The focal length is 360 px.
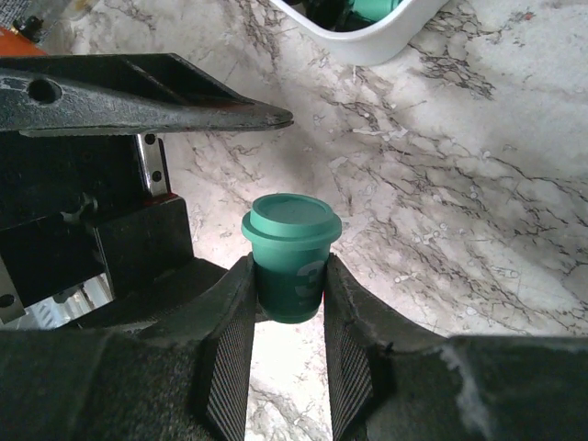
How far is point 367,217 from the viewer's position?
0.31 meters

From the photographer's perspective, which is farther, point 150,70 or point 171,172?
point 171,172

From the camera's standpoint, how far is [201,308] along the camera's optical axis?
0.09 m

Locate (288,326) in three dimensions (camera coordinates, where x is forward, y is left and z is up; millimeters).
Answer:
(319, 7, -92)

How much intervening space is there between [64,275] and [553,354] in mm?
195

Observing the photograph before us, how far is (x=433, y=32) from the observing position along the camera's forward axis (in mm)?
306

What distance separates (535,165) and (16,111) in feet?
0.99

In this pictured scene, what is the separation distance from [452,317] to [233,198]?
22.3cm

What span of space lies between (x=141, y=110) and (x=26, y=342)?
0.10 meters

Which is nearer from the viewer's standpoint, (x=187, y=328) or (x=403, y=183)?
(x=187, y=328)

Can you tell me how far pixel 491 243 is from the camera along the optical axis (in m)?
0.27

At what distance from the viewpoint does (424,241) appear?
0.28 m

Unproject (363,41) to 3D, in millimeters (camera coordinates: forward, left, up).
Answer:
(268, -50, 135)

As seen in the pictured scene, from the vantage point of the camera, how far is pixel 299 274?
4.94 inches

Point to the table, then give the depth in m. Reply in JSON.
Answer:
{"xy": [478, 202], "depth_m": 0.274}

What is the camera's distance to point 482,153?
0.910 ft

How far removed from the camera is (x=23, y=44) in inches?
17.90

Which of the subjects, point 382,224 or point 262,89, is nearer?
point 382,224
